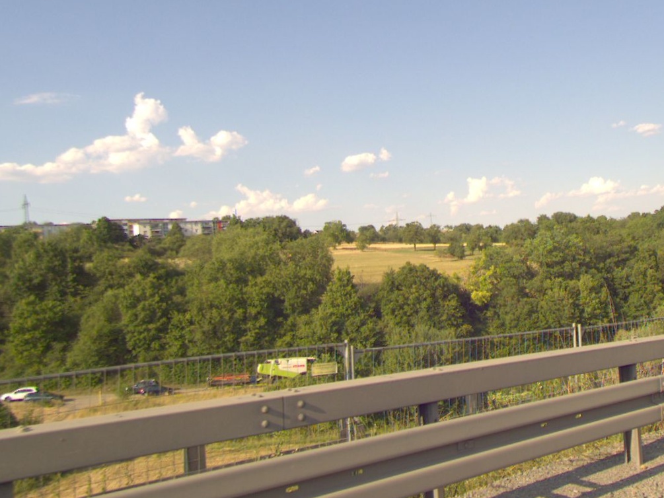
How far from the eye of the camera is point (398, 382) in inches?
2249

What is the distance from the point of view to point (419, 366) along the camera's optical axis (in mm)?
55876

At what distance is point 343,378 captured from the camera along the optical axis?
5736 centimetres

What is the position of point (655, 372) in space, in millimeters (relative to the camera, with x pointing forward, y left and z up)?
(8936, -4680, -1728)

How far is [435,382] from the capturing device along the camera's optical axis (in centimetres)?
5684

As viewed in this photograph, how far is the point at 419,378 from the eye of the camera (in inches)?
2199

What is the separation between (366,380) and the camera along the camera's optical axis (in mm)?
60296

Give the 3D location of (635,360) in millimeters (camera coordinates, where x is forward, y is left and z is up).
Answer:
(62689, -30649, -10848)

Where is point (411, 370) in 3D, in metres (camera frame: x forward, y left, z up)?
(56.31, -6.96, -10.12)

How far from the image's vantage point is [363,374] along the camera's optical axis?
60007 millimetres

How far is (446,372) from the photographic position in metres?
56.4

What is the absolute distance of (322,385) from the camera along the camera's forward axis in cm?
5763
